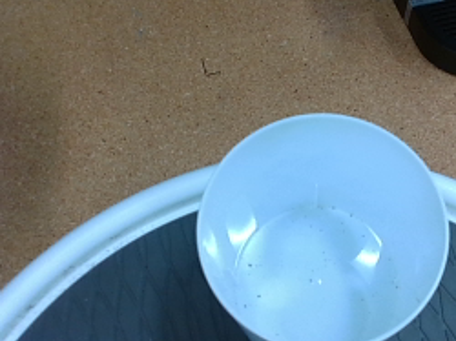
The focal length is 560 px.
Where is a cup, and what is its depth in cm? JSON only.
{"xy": [323, 234], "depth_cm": 23.0}
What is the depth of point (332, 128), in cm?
18.2
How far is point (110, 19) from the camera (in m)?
0.550
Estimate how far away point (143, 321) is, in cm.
22.5
